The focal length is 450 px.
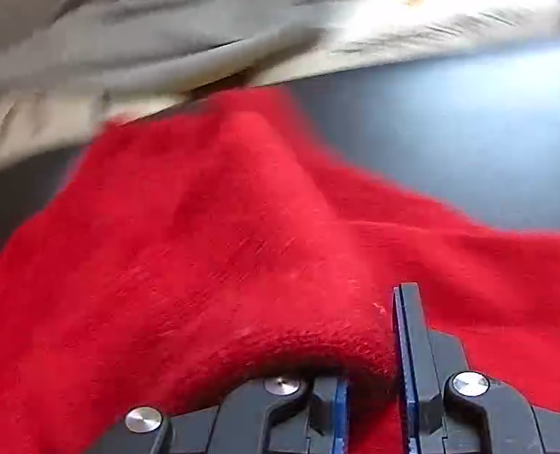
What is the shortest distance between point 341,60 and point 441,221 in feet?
1.375

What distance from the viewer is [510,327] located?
0.167 meters

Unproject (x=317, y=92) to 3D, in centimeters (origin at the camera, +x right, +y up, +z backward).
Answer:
(2.7, 10.4, -33.6)

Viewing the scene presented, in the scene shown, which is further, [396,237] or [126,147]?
[126,147]

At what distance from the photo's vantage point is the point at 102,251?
240 millimetres

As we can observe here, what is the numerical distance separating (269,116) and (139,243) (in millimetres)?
126

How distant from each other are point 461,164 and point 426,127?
0.135 ft

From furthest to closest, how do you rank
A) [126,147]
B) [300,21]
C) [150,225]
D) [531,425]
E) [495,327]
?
[300,21], [126,147], [150,225], [495,327], [531,425]

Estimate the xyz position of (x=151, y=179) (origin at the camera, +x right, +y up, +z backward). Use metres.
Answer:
(-0.080, 0.028, -0.271)

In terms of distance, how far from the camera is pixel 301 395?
0.270 ft

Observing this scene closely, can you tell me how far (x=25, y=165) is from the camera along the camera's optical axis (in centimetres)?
38.8

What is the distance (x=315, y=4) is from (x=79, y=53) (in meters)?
0.377

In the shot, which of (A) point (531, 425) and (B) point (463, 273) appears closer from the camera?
(A) point (531, 425)

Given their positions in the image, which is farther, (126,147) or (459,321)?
(126,147)

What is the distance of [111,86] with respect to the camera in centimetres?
60.8

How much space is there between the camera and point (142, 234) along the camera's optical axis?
0.239 meters

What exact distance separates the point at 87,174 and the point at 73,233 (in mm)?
53

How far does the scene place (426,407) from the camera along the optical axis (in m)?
0.073

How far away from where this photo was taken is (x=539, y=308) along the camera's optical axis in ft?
0.551

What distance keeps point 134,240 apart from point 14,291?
0.332 feet

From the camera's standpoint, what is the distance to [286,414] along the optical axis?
7.9 cm

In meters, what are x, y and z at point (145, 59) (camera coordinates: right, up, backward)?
(-0.203, 0.234, -0.602)

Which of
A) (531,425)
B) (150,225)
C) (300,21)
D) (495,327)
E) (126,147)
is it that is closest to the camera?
(531,425)
